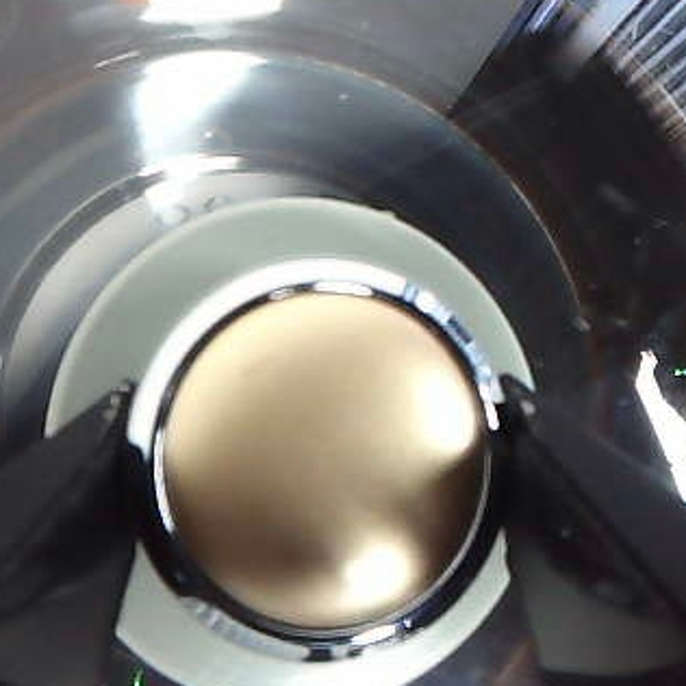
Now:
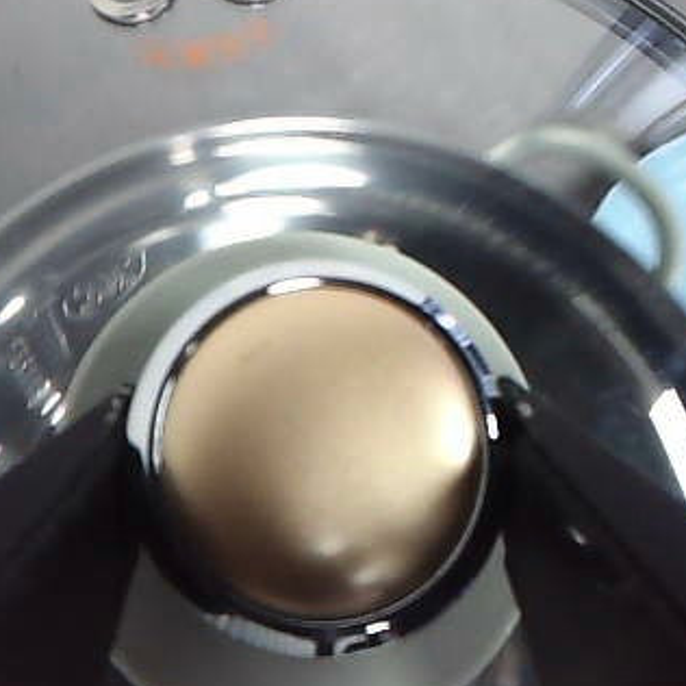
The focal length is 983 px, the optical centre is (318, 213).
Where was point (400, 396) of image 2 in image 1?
moved
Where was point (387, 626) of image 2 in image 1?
moved
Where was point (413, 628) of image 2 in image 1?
moved
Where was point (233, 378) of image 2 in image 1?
moved
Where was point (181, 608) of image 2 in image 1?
moved
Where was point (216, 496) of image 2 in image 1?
moved
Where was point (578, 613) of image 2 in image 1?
on the gripper
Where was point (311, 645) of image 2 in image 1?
moved
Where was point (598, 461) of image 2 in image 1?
on the gripper
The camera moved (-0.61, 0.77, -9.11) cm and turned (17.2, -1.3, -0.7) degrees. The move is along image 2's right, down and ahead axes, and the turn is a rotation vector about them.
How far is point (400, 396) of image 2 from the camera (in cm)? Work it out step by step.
In image 1: it moved, so can't triangulate
Estimated depth ≈ 10.9 cm
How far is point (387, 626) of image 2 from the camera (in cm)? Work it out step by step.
In image 1: it moved, so can't triangulate
Estimated depth ≈ 10.3 cm
